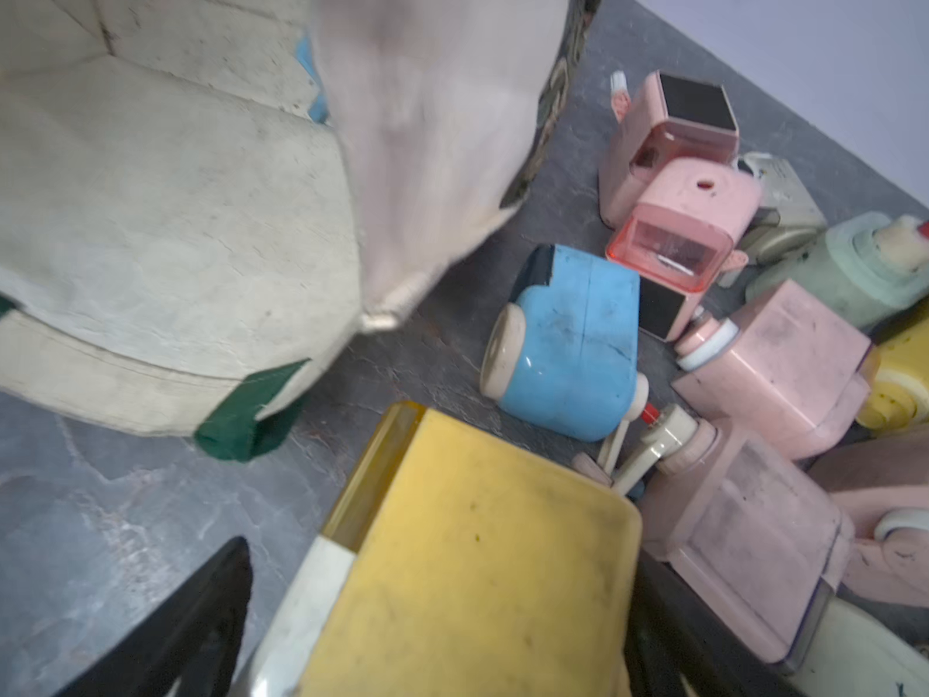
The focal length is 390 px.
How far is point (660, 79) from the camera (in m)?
0.252
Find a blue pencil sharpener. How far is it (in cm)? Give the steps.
Position in the image: (561, 352)
Edge pixels: (547, 428), (605, 259)
Apparent span = √((605 − 547)² + (428 − 259)²) = 179 px
True span ≈ 8.7 cm
Distance from the camera = focal length × true span / apparent span = 390 × 8.7 / 179 = 19.0 cm
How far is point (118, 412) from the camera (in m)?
0.176
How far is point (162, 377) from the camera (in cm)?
19.2
